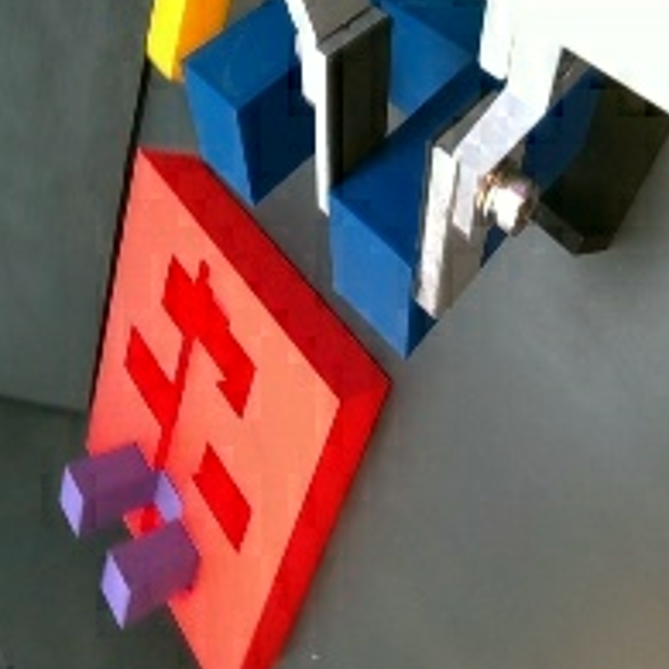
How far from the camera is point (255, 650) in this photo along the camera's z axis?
0.389 m

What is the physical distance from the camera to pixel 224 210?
0.403m

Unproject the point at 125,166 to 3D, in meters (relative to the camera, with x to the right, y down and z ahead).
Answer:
(-0.197, -0.119, 0.517)

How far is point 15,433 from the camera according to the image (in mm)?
591

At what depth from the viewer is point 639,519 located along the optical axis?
0.251 metres

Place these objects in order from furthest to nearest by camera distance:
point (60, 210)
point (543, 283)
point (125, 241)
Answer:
point (60, 210) → point (125, 241) → point (543, 283)

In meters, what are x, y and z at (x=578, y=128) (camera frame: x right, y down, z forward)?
(0.087, -0.055, 0.186)

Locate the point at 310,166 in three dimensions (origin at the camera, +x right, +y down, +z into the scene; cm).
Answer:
(-1.6, -8.6, 37.1)

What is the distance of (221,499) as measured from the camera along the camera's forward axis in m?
0.405

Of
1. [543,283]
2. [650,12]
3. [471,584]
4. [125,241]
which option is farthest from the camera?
[125,241]

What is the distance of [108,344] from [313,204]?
0.217 meters

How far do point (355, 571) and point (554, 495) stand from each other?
6.09 inches

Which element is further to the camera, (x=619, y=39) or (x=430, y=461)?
(x=430, y=461)

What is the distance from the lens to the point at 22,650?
0.473 metres

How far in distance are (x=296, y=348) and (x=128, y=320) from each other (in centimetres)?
19.0

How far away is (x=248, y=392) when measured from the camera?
388 millimetres

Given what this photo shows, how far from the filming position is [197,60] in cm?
18.8

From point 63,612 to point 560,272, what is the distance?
18.94 inches

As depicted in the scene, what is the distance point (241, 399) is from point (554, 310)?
21.1 centimetres

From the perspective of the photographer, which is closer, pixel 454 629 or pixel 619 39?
pixel 619 39

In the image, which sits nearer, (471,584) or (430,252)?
(430,252)

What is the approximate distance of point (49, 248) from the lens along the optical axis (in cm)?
54.0

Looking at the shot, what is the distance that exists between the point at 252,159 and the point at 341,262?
0.157 feet
